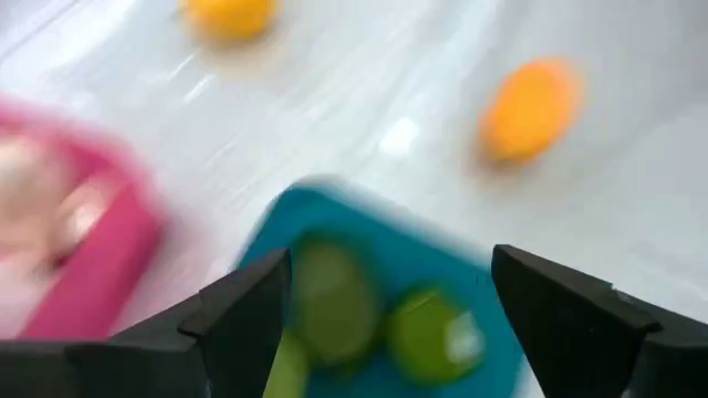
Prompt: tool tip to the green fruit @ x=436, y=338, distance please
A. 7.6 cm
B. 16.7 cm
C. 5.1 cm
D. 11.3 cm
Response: A.

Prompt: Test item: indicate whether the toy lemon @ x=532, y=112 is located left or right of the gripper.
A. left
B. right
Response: B.

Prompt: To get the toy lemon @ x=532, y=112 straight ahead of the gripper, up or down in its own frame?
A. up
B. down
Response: A.

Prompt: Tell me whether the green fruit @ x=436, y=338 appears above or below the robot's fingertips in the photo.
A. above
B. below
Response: B.

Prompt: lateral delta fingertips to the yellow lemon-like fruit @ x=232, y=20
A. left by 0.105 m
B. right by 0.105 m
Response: A.

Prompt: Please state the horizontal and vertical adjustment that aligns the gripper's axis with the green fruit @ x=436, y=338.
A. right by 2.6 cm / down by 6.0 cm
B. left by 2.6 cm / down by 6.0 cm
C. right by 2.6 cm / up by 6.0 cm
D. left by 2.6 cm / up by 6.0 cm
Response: A.

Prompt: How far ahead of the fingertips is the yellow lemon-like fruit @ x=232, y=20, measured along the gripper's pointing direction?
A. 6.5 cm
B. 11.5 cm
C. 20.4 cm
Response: C.

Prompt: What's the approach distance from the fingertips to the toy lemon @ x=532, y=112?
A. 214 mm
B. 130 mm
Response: B.

